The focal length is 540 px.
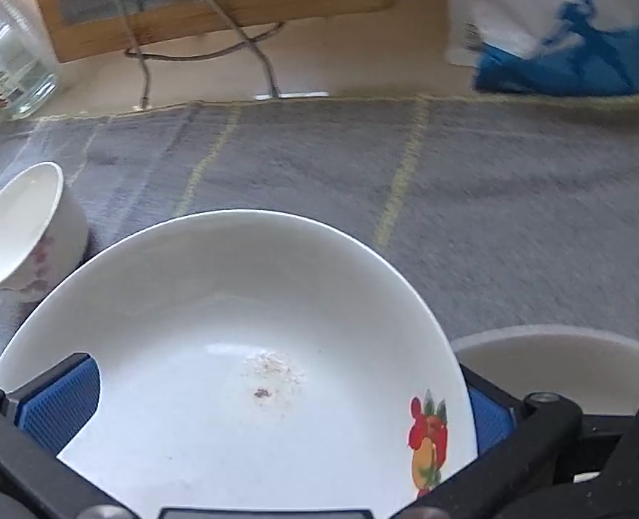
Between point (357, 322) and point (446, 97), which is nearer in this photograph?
point (357, 322)

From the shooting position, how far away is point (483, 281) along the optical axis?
0.244 m

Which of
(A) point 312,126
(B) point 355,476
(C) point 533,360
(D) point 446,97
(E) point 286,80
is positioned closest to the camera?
(B) point 355,476

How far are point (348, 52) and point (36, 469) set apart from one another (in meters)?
0.369

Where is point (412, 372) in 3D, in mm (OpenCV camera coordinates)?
(23, 28, 131)

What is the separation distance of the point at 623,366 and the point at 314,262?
4.87 inches

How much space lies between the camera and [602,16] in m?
0.231

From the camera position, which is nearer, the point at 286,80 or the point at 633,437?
the point at 633,437

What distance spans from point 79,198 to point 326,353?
34.1cm

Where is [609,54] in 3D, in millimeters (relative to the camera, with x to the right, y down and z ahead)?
(153, -103, 236)

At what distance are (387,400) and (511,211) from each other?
0.506ft

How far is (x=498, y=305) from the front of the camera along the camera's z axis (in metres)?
0.236

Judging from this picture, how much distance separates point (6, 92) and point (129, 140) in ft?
0.889

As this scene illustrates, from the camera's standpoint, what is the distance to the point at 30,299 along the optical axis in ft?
1.136

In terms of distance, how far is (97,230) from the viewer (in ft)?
1.262

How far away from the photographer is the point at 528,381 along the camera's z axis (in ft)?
0.632

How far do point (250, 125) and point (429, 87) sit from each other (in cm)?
13.1

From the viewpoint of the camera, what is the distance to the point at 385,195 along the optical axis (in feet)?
0.965

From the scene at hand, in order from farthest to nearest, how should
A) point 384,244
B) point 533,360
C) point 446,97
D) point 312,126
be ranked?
point 312,126
point 446,97
point 384,244
point 533,360

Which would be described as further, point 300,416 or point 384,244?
point 384,244

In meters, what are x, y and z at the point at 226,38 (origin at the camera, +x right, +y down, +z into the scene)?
(-0.083, -0.203, 0.460)

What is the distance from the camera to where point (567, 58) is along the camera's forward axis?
0.248 metres

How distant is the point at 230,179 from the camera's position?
1.158 feet
